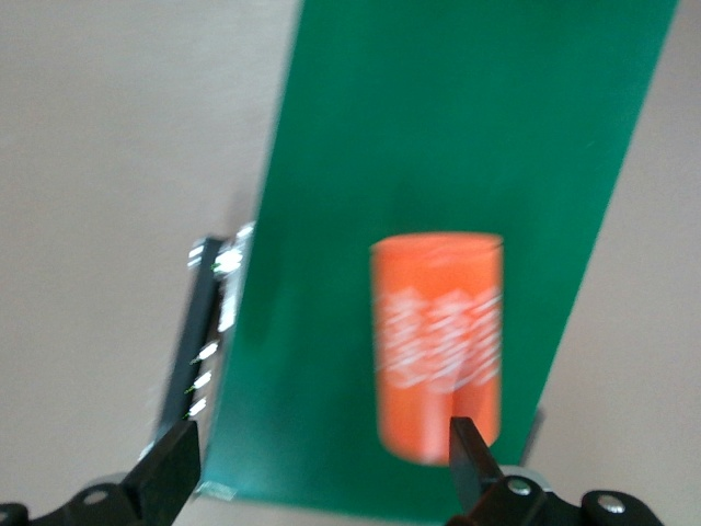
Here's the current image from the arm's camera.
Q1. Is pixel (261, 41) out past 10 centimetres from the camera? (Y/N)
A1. Y.

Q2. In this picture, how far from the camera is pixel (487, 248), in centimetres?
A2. 15.6 centimetres.

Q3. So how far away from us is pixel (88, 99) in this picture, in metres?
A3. The camera is 0.225 metres from pixel (88, 99).

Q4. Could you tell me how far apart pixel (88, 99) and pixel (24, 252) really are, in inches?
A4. Straight line: 3.7 inches.

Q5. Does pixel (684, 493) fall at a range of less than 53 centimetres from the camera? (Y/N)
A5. Y.

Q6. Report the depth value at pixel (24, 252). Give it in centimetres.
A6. Somewhere near 23.7 centimetres.

